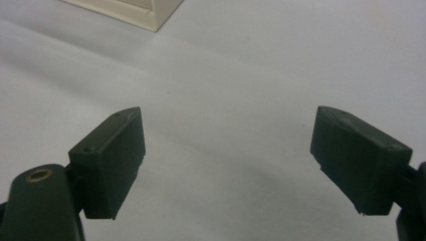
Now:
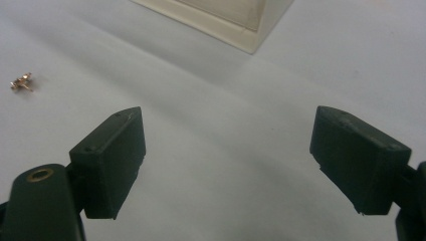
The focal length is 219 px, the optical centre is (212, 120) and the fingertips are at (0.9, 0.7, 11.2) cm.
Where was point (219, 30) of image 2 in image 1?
[126, 14]
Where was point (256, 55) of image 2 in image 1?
[160, 32]
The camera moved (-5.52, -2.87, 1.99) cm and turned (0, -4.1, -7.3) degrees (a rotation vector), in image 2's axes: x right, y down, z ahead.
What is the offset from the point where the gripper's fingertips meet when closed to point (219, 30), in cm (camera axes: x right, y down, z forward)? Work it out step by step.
Match in image 1: (126, 14)
Lens distortion: small
Without the rotation = (126, 14) rotated by (0, 4.1, 7.3) degrees = (157, 8)
Parallax in x = 157 − 219 = -62 px
Pixels from centre = 157 − 212 = -55 px
Depth = (focal length × move right − pixels from centre × move ahead) / parallax = (219 × (-5.52) − (-55) × 1.99) / (-62) = (-1208.88 − (-109.45)) / (-62) = -1099.43 / (-62) = 17.7 cm
Right of the camera = (x − centre x) × depth / focal length = (219 − 212) × 17.7 / 219 = 0.6 cm
Down from the camera = (y − centre y) × depth / focal length = (30 − 120) × 17.7 / 219 = -7.3 cm
From the fingertips = (right, down, depth) − fingertips = (0.6, -7.3, 17.7) − (0.9, 0.7, 11.2) = (-0.3, -8.0, 6.5) cm
Between the fingers? no
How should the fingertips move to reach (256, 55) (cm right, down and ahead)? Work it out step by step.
Match in image 1: (160, 32)
Lens distortion: small
Without the rotation = (160, 32) rotated by (0, 4.1, 7.3) degrees = (188, 28)
Parallax in x = 188 − 256 = -68 px
Pixels from centre = 188 − 212 = -24 px
Depth = (focal length × move right − pixels from centre × move ahead) / parallax = (219 × (-5.52) − (-24) × 1.99) / (-68) = (-1208.88 − (-47.76)) / (-68) = -1161.12 / (-68) = 17.1 cm
Right of the camera = (x − centre x) × depth / focal length = (256 − 212) × 17.1 / 219 = 3.4 cm
Down from the camera = (y − centre y) × depth / focal length = (55 − 120) × 17.1 / 219 = -5.1 cm
From the fingertips = (right, down, depth) − fingertips = (3.4, -5.1, 17.1) − (0.9, 0.7, 11.2) = (2.5, -5.8, 5.9) cm
Between the fingers? no
